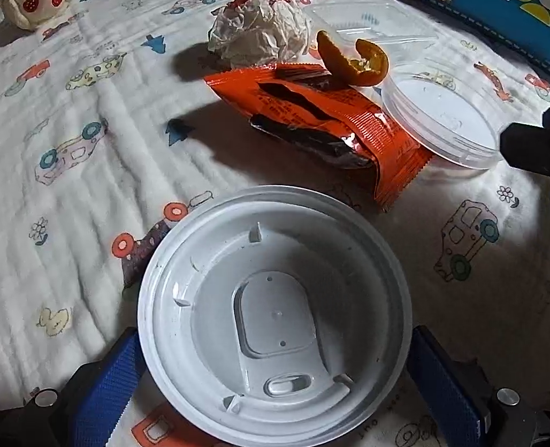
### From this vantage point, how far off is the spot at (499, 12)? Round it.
9 inches

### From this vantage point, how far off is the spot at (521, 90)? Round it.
8 inches

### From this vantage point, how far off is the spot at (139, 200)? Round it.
6 inches

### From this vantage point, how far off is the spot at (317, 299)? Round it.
5 inches

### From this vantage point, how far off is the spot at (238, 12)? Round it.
6 inches

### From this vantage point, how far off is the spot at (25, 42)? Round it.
9 inches

